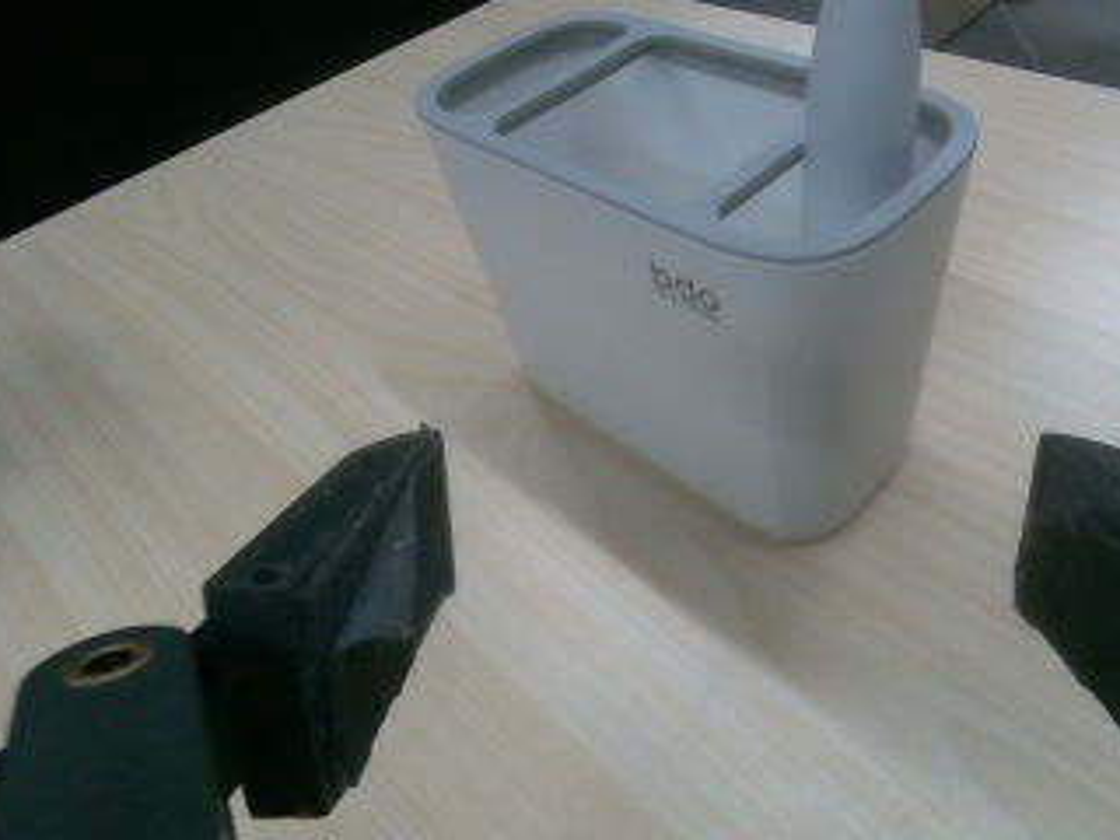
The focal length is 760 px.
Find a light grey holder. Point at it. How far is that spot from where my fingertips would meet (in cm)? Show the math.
Where the fingertips would meet: at (723, 463), depth ~ 11.2 cm
Light grey holder: at (719, 330), depth ~ 17.6 cm
Forward = object depth - fingertip depth = 17.6 - 11.2 = 6.4 cm
Right of the fingertips ~ 0.4 cm
Down from the fingertips ~ -2.7 cm
Distance = sqrt(forward**2 + right**2 + down**2) = sqrt(6.4**2 + 0.4**2 + (-2.7)**2) = 7.0 cm
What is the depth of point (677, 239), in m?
0.163
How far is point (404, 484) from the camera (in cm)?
8.5
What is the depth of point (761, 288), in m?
0.158
